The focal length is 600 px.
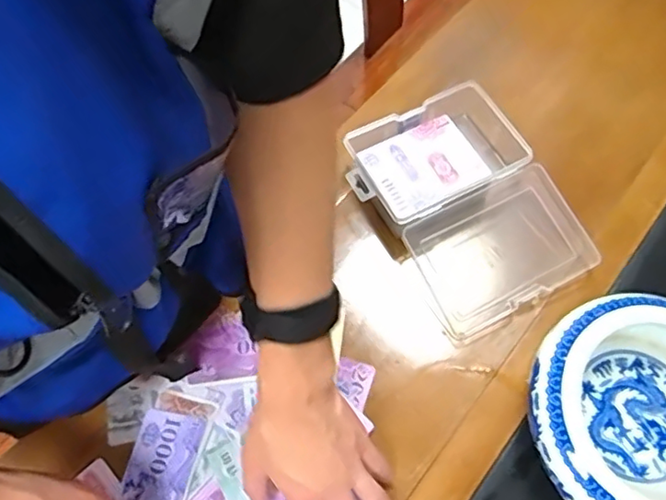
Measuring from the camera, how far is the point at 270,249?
35.3cm

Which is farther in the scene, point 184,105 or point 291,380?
point 291,380

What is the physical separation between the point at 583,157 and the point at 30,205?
596 millimetres

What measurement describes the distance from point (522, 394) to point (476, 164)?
22.5 centimetres

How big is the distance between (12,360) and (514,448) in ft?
1.249

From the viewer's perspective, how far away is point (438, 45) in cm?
73.6

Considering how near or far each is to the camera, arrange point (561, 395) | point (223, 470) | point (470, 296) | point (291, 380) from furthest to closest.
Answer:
1. point (470, 296)
2. point (223, 470)
3. point (561, 395)
4. point (291, 380)

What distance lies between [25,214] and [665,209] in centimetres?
61.3

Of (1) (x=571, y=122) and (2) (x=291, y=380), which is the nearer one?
(2) (x=291, y=380)

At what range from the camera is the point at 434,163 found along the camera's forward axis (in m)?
0.590

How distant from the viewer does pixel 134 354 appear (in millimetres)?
434

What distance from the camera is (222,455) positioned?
1.680 feet

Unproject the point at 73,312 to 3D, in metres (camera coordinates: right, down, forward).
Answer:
(-0.102, 0.025, 0.244)

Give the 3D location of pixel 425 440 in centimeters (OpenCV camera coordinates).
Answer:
(8.1, 16.3, 50.7)

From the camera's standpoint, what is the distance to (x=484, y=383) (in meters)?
0.526

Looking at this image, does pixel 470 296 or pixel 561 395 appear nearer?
pixel 561 395

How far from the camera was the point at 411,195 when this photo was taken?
22.63 inches

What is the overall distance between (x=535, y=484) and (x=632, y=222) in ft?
0.929

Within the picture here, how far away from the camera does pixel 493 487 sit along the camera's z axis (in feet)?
1.607

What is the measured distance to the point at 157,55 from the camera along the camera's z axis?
249 mm

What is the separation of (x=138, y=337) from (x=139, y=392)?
136 mm

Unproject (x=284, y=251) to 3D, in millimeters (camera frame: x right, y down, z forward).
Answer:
(-27, 1, 354)

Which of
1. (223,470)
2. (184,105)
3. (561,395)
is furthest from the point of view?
(223,470)
